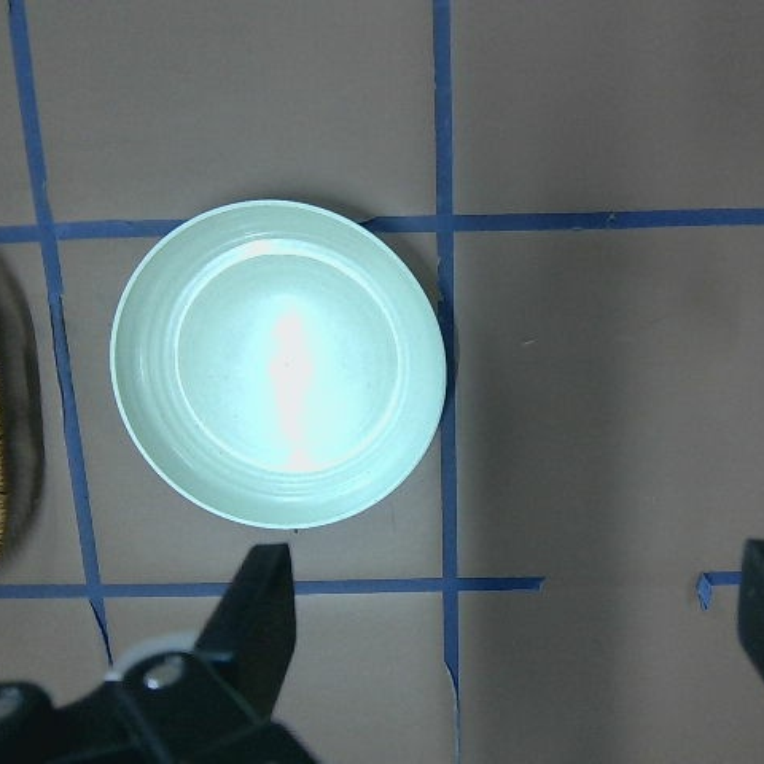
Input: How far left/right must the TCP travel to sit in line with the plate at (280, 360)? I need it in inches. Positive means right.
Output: -5.1
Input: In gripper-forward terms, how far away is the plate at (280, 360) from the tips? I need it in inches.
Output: 11.8
